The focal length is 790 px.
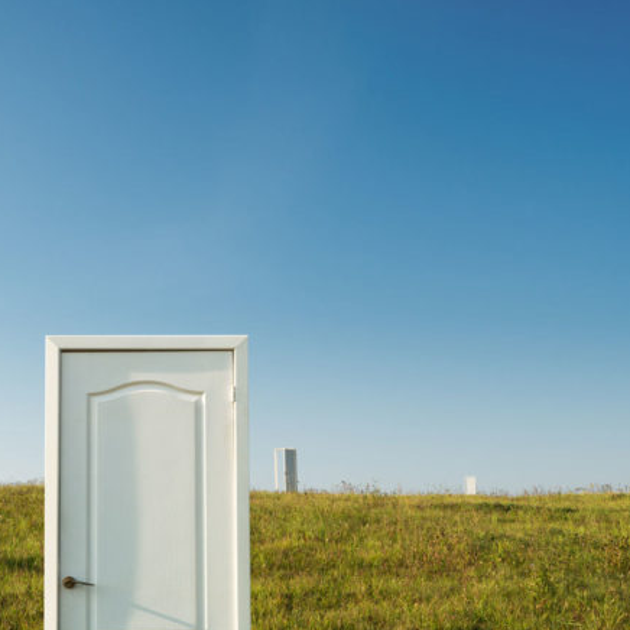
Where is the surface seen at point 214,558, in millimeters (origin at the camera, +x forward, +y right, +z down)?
(4752, -622, 1513)

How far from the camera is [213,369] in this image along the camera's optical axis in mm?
4922

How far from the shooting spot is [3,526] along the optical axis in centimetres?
1284

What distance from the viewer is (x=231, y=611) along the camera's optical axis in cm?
469

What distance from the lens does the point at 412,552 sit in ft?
36.6

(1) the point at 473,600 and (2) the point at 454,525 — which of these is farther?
(2) the point at 454,525

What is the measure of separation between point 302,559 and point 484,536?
3230 millimetres

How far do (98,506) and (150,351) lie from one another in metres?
1.01

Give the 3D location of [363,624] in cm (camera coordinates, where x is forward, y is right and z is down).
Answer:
(814, 52, 333)

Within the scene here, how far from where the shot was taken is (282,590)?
938 cm

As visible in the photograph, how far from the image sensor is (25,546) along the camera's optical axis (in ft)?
38.0

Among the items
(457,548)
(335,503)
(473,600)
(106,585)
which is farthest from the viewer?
(335,503)

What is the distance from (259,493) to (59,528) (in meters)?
13.3

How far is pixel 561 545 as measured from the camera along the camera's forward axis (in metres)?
11.9

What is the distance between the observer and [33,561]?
10.9m

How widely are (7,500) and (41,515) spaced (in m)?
1.67

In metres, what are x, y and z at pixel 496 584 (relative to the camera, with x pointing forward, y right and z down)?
(9.59, 2.29, 3.41)

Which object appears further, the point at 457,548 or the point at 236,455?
the point at 457,548

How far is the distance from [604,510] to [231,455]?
1268 cm

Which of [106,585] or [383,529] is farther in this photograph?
[383,529]

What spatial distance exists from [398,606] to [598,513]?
25.2 feet

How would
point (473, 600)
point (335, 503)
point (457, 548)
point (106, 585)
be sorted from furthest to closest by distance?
point (335, 503), point (457, 548), point (473, 600), point (106, 585)

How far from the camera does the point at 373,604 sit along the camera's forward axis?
8.86 m
